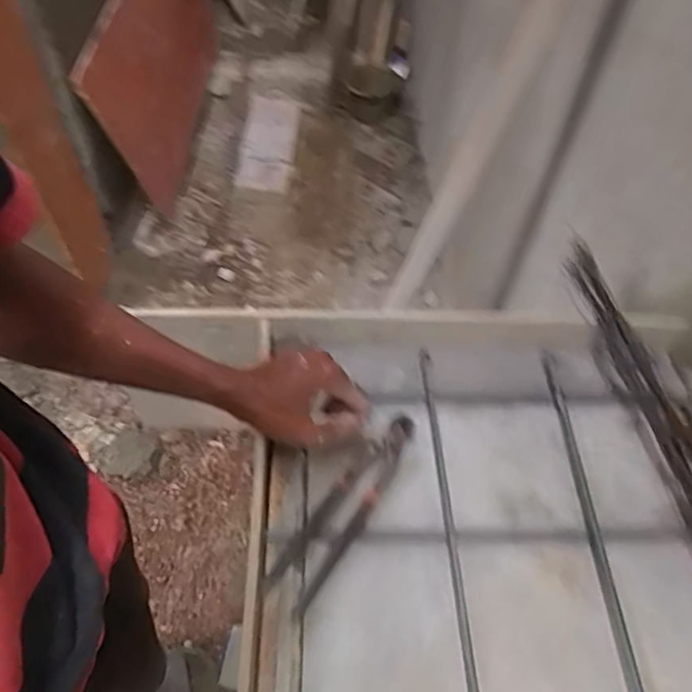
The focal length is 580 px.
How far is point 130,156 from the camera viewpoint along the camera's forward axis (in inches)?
83.59

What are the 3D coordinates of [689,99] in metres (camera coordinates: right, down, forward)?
(0.553, -0.398, 0.900)

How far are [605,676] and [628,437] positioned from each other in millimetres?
241

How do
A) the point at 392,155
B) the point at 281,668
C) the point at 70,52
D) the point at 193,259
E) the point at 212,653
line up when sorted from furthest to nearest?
the point at 392,155 → the point at 193,259 → the point at 70,52 → the point at 212,653 → the point at 281,668

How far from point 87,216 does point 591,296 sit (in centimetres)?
169.9

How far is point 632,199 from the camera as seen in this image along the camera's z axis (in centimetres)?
117.4

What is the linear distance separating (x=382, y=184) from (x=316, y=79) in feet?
2.398

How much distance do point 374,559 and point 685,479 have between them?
332 millimetres

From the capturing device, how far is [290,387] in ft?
1.758

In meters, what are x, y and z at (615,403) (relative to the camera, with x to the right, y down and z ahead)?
(0.304, 0.065, 0.639)

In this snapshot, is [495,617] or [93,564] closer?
[93,564]

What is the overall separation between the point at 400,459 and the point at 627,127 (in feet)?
2.759

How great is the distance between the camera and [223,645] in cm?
129.0

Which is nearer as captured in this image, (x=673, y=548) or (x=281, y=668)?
(x=281, y=668)

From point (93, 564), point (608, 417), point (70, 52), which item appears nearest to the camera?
point (93, 564)

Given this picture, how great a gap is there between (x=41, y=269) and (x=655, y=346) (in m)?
0.649

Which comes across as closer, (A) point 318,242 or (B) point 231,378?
(B) point 231,378

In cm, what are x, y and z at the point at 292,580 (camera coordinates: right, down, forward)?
(-4.5, 20.0, 49.7)

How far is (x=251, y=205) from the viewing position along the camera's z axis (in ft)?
7.254

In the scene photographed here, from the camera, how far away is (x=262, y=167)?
7.837 feet

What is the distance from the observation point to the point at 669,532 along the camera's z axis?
55.3 centimetres

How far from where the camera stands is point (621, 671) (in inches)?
18.69

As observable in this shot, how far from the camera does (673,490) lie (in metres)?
0.577
